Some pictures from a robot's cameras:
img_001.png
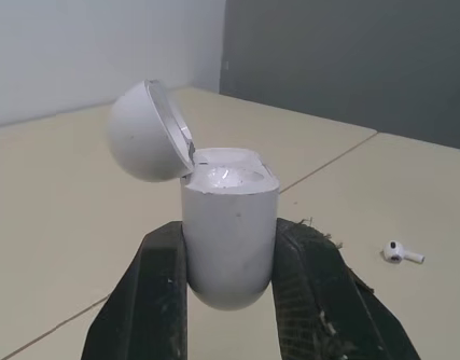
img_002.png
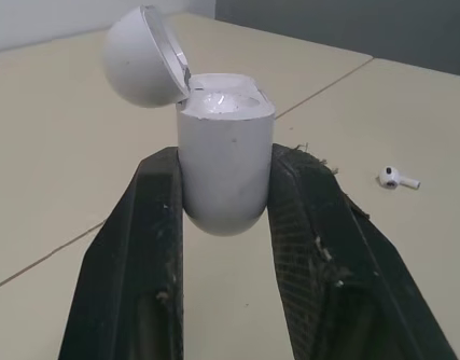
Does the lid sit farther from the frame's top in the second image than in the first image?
no
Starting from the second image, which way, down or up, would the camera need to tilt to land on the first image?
up
